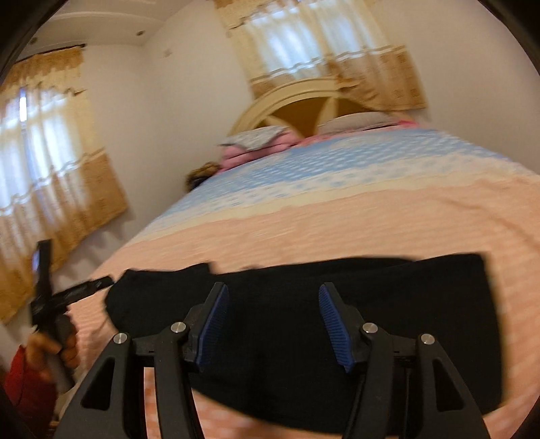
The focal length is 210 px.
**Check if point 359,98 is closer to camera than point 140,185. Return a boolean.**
True

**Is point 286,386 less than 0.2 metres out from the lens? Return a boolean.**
True

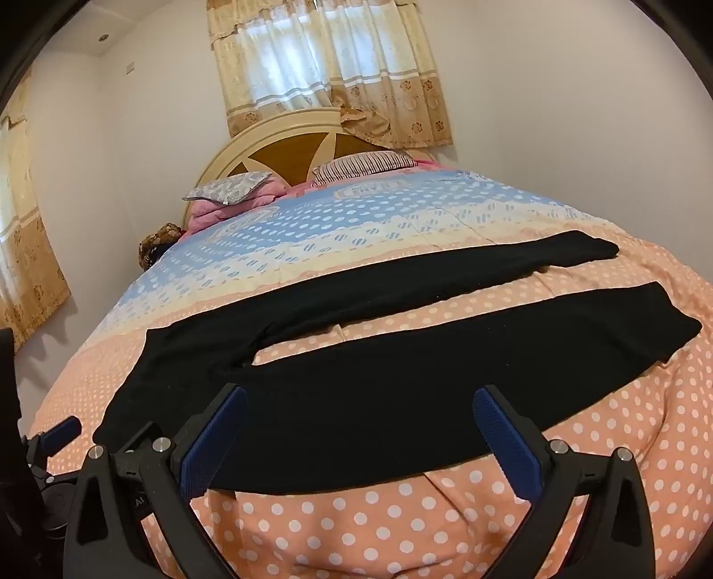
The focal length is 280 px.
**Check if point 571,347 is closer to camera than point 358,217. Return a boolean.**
True

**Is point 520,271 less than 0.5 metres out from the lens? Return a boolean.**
True

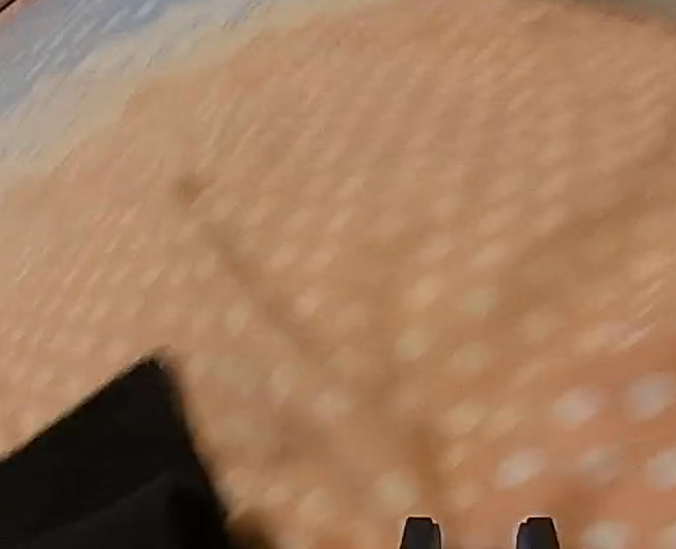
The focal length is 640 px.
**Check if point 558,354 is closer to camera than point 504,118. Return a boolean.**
True

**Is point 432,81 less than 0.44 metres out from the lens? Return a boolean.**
True

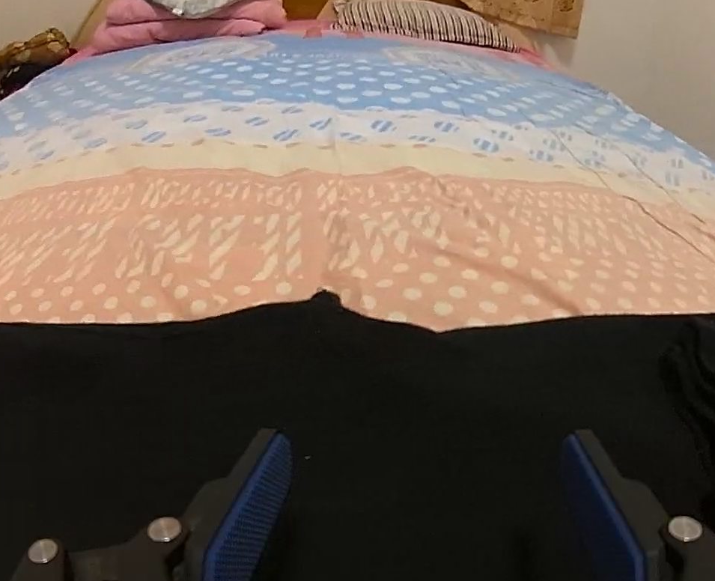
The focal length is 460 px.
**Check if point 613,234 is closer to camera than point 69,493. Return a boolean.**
False

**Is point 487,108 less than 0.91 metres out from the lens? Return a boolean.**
True

